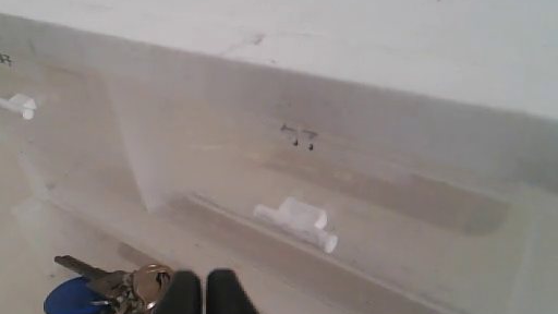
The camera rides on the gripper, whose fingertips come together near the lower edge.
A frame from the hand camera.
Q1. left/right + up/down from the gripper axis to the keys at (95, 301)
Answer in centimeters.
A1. Left: 5.6 cm, then down: 9.1 cm

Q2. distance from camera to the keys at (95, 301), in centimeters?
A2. 27.8 cm

